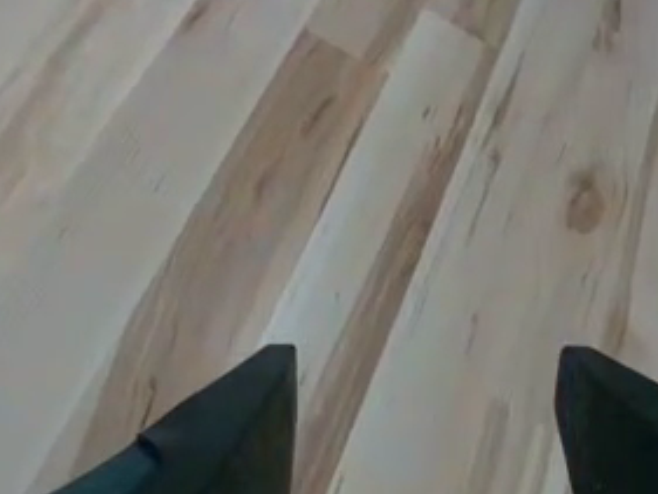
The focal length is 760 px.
How far into the scene is the spot at 399,413, counting from the camera? Measure in millimetres. Roughly is fine. Don't use digits. Two hundred seventy-seven millimetres
So how far away from us is the spot at 460,78 in this picture? Measure in millimetres. Roughly is fine. Don't use digits. Three hundred forty-eight millimetres
Checking: how far is the spot at 425,146 from my camera right now? Measure in millimetres. Roughly is fine. Don't use digits. Three hundred twenty-seven millimetres
